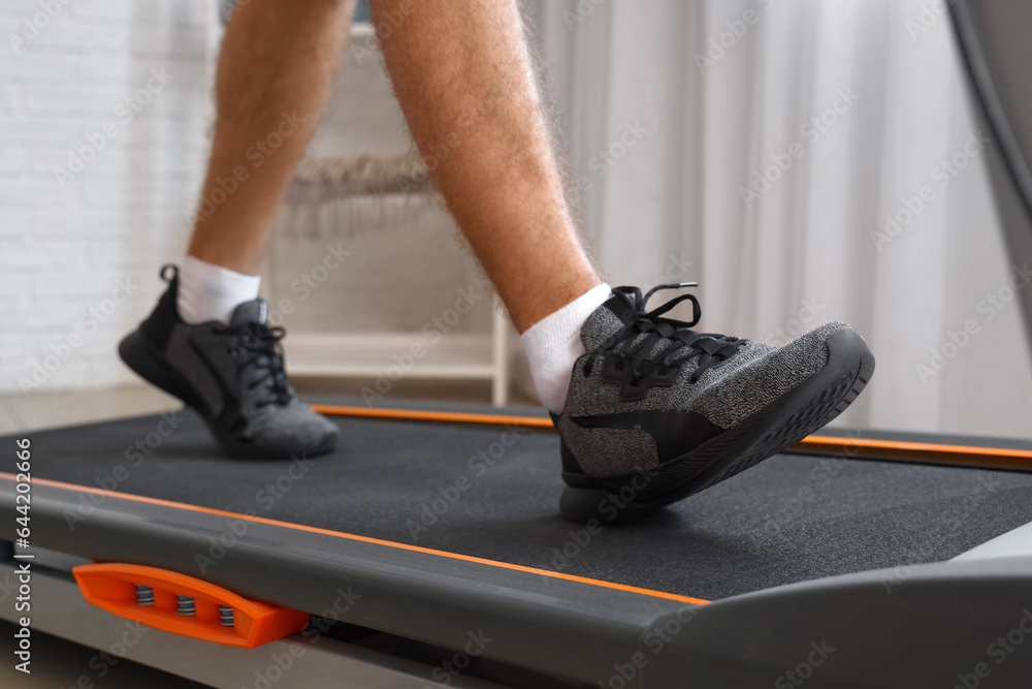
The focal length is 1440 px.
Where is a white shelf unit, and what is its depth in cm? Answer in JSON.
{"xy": [395, 358], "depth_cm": 305.1}
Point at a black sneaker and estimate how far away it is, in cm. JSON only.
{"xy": [689, 405], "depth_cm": 116.0}
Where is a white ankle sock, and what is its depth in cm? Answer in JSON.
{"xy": [559, 346], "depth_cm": 125.0}
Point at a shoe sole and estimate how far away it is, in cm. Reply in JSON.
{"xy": [736, 441], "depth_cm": 113.1}
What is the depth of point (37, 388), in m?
3.111
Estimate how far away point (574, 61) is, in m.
2.776
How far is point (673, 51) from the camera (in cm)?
249.9
